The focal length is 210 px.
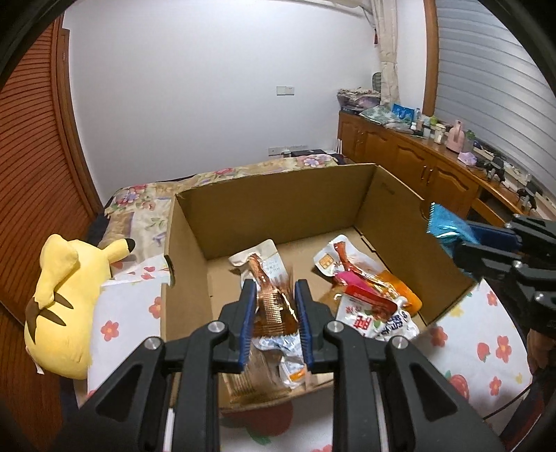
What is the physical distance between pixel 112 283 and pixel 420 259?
0.49 meters

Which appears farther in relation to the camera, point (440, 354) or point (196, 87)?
point (196, 87)

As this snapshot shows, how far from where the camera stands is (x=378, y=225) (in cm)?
31.6

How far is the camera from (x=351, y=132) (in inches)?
72.08

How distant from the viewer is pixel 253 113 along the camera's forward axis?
1696 millimetres

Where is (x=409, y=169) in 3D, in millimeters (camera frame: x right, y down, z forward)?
(976, -451, 1283)

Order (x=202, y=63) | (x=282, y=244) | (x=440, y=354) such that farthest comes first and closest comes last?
1. (x=202, y=63)
2. (x=282, y=244)
3. (x=440, y=354)

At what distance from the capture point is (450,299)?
0.19 meters

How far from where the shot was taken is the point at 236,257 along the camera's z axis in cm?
29.7

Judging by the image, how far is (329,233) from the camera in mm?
363

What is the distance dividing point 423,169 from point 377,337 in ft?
4.64

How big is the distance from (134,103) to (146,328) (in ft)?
6.13

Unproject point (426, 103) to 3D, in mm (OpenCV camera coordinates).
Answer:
(1280, -1085, 1219)

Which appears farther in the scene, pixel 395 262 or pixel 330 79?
pixel 330 79

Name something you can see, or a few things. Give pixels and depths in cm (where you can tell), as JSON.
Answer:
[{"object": "blue packet", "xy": [443, 223], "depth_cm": 10.8}, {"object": "strawberry-and-flower cloth", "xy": [480, 348]}, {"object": "yellow plush toy", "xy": [66, 296]}, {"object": "brown-gold snack packet", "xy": [275, 309], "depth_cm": 10.6}, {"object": "wooden cabinet", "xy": [417, 167], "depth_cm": 120.4}, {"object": "open cardboard box", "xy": [278, 205], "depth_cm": 30.1}]

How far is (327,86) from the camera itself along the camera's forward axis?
1680 millimetres

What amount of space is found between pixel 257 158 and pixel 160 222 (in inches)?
54.02

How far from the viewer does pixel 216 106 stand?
1.55 m
